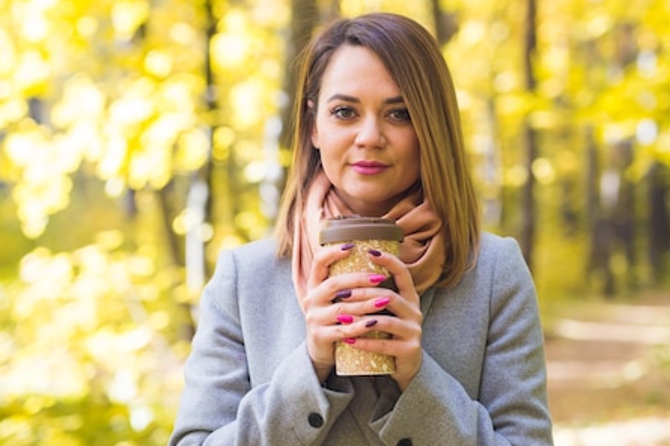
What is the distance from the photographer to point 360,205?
1.61 m

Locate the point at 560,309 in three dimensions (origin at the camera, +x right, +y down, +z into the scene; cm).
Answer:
(443, 170, 1565)

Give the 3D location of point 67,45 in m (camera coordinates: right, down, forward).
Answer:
(-1.74, -1.15, 5.16)

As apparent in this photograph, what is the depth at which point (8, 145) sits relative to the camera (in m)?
5.42

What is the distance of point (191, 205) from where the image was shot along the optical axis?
7.13m

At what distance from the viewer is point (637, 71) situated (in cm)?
728

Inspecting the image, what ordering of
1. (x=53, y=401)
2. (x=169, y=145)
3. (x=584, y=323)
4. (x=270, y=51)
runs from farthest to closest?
(x=584, y=323), (x=270, y=51), (x=53, y=401), (x=169, y=145)

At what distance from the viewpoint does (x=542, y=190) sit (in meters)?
25.0

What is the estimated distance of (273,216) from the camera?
17.2 ft

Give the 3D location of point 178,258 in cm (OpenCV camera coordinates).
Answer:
(-178, 40, 906)

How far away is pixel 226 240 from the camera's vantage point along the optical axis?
6136mm

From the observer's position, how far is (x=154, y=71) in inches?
210

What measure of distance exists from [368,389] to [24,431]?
447 cm

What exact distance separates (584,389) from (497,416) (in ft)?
28.3

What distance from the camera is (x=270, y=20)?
1056 centimetres

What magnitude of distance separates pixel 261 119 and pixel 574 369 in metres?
5.64

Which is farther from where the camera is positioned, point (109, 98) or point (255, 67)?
point (255, 67)

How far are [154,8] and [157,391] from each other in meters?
3.86

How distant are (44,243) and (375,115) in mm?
17231

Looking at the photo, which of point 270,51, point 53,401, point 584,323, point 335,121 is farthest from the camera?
point 584,323

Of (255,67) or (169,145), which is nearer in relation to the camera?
(169,145)

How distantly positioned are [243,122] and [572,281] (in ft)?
42.7

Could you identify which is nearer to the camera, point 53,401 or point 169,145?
point 169,145
